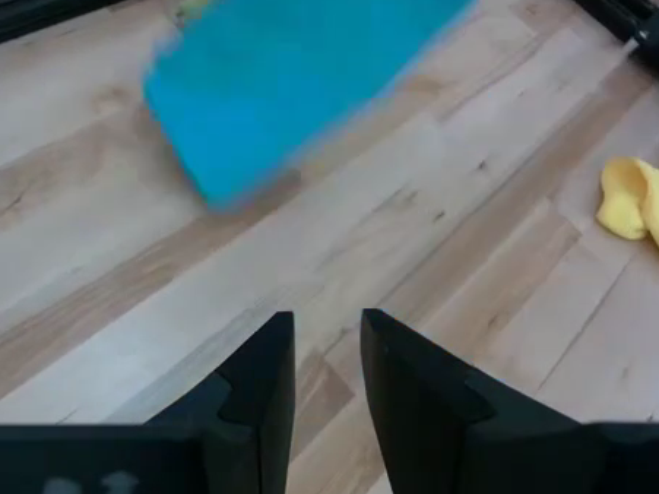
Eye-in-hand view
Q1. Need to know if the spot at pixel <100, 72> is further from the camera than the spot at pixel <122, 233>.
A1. Yep.

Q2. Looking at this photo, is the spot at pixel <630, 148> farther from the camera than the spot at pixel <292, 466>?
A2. Yep.

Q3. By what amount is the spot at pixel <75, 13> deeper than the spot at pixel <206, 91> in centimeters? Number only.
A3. 7.8

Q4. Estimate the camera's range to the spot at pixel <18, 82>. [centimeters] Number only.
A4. 31.8

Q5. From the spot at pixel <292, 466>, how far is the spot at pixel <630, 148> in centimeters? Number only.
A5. 46.7

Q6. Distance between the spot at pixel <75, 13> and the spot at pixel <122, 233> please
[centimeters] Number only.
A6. 19.9

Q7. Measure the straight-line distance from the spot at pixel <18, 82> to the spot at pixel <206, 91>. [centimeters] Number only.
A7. 15.6

